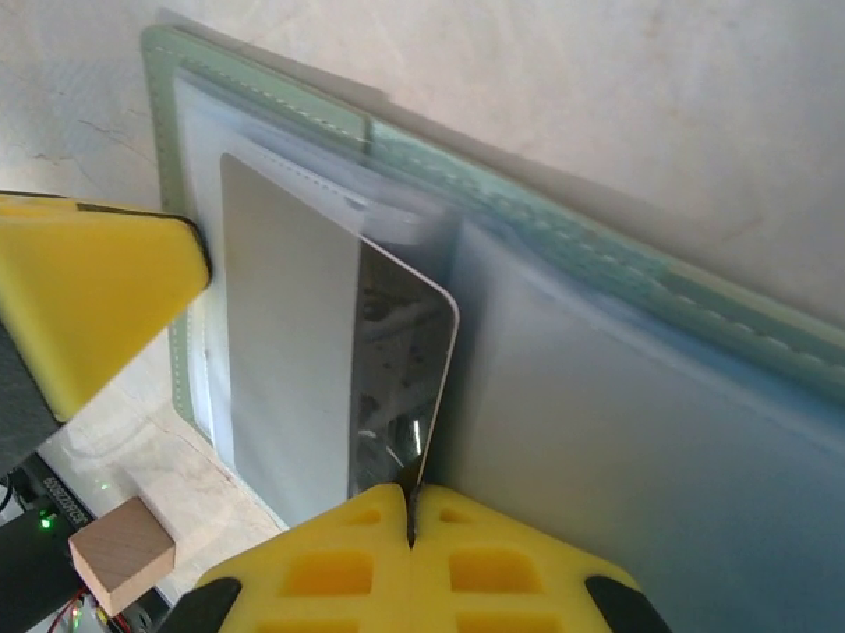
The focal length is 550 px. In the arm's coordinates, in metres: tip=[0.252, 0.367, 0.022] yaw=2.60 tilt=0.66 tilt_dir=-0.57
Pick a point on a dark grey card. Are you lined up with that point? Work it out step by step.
Dark grey card: pixel (402, 379)
Where the gripper would land, going straight down: (436, 492)
Offset right in the image ≈ -0.006 m
Offset up in the image ≈ 0.022 m
Image right, in the arm's axes = (cos(yaw), sin(yaw)) = (cos(2.60), sin(2.60)) = (-0.857, 0.516)
Image up, in the arm's axes = (-sin(yaw), cos(yaw)) = (-0.516, -0.857)
Move = offset right · image right + offset up · image up = -0.006 · (-0.857, 0.516) + 0.022 · (-0.516, -0.857) = (-0.006, -0.022) m
New position = tip + move = (0.252, 0.367) + (-0.006, -0.022) = (0.246, 0.345) m
Length of the move = √((-0.006)² + (-0.022)²) = 0.023 m
Lined up (within 0.02 m)? 0.023 ≥ 0.02, so no
